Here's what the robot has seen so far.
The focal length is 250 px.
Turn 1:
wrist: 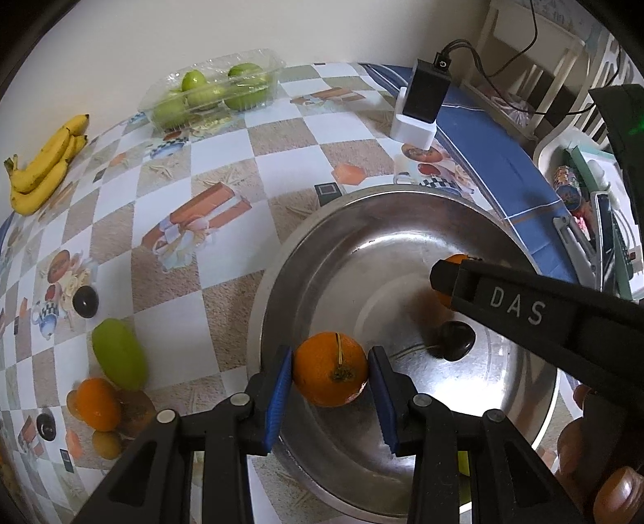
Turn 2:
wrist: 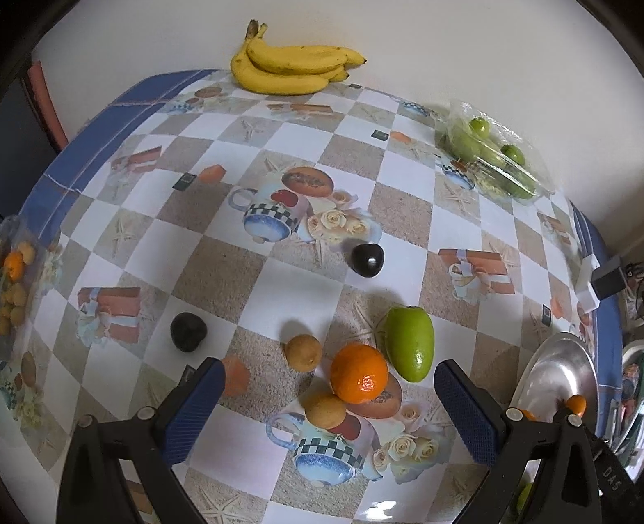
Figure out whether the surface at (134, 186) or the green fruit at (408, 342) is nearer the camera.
green fruit at (408, 342)
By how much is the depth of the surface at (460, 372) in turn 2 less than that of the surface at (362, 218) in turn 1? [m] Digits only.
0.091
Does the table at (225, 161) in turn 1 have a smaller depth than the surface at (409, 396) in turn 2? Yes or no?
No
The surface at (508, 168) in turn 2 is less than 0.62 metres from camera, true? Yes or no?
Yes
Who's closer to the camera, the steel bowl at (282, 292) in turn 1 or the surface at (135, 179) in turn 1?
steel bowl at (282, 292) in turn 1
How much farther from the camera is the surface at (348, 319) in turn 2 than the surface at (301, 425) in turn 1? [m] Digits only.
0.070
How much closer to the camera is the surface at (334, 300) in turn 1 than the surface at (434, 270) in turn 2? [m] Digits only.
0.049
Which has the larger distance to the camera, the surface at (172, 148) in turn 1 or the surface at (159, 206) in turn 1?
surface at (172, 148) in turn 1
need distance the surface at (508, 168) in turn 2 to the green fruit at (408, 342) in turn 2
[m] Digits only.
0.289
